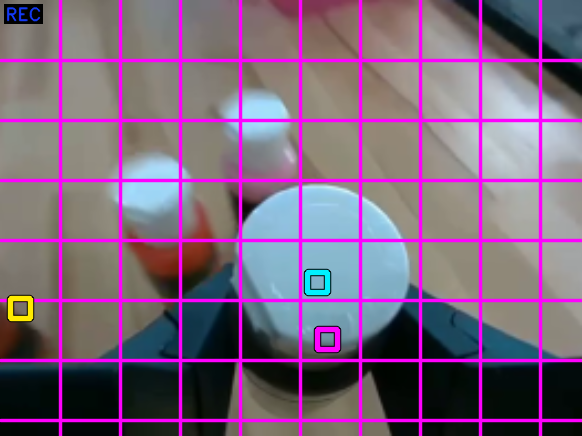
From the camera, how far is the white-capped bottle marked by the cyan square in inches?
I'd say 2.2 inches.
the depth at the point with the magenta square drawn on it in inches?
Approximately 2.1 inches.
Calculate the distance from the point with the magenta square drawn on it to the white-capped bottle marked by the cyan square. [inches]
It comes to 0.3 inches.
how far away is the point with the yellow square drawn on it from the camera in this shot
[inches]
Close to 8.3 inches.
